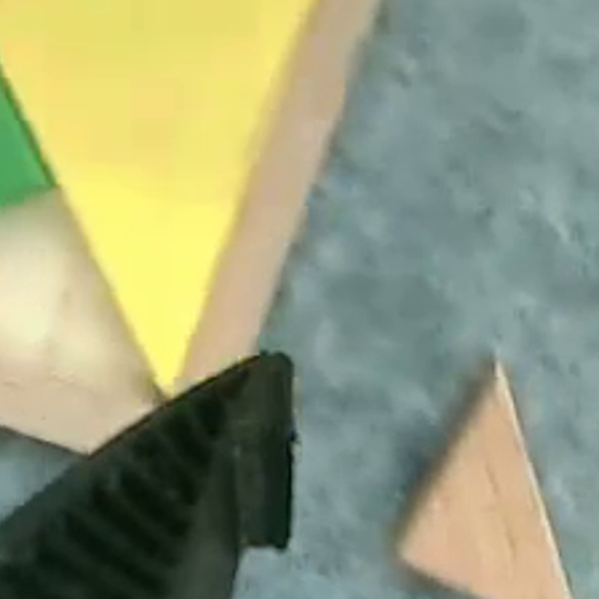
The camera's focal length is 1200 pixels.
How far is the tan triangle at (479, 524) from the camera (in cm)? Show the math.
Physical size ≈ 2.3 cm
Endpoints: (400, 548), (544, 505)
Size in the image = sqrt((544 - 400)^2 + (548 - 505)^2) = 150 px
Distance from the camera = focal length * physical size / size in the image = 1200 * 2.3 / 150 = 18.4 cm
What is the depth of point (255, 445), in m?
0.113
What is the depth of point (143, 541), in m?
0.096
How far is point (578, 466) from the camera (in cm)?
19.6
